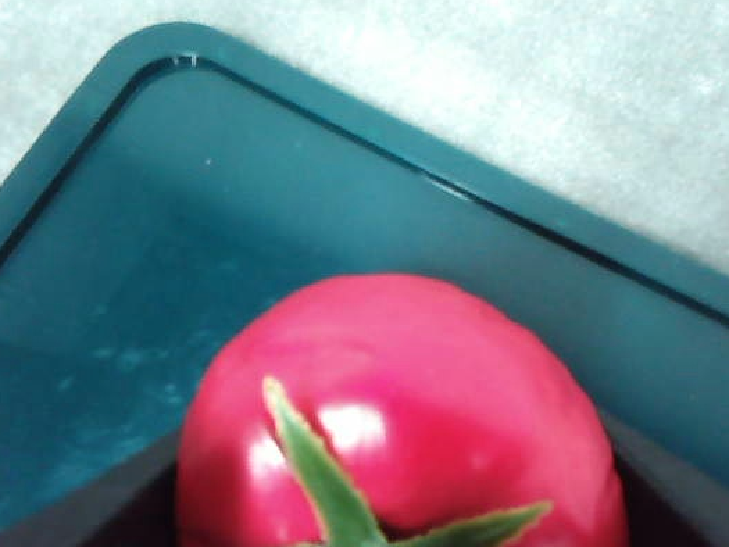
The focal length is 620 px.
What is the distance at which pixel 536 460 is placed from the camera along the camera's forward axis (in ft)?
0.277

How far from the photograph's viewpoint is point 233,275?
0.556 feet

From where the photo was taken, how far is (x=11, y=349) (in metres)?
0.170

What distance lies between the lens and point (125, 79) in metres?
0.187

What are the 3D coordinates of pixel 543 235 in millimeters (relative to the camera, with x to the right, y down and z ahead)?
(47, -10, 162)

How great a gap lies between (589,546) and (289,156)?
0.128 meters

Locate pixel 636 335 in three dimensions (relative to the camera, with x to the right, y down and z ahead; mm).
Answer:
(68, 15, 152)

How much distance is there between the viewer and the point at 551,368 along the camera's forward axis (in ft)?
0.314

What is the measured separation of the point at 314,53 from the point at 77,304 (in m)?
0.098

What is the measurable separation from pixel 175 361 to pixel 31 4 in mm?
129

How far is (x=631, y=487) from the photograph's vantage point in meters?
0.095

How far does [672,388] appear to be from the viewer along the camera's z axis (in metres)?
0.148

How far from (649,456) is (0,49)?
213 millimetres

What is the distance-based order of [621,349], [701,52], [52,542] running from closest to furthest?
[52,542], [621,349], [701,52]

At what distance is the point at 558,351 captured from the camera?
0.153 meters

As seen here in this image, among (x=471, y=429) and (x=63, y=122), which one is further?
(x=63, y=122)

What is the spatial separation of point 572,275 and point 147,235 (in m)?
0.114

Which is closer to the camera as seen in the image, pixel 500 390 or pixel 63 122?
pixel 500 390

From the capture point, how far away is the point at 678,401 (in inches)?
5.78

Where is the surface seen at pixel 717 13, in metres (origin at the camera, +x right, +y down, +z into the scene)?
(0.103, -0.076, 0.179)

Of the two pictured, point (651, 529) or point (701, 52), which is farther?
point (701, 52)

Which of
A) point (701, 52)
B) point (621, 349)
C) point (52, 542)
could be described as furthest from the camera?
point (701, 52)

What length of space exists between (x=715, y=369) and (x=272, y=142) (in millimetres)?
130
